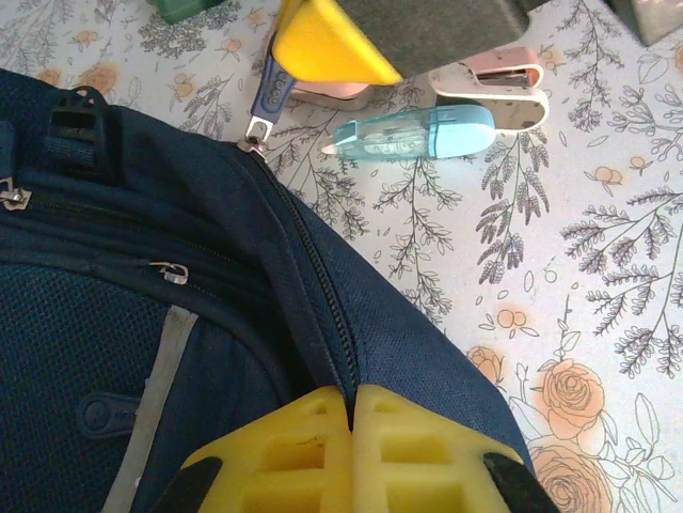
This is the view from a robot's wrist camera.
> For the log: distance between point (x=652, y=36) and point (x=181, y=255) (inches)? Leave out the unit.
6.2
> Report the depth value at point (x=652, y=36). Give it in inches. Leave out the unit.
3.5
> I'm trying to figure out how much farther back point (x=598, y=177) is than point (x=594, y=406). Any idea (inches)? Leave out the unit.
1.7
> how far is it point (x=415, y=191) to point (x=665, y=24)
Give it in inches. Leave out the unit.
5.8
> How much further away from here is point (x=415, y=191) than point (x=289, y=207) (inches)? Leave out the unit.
4.2
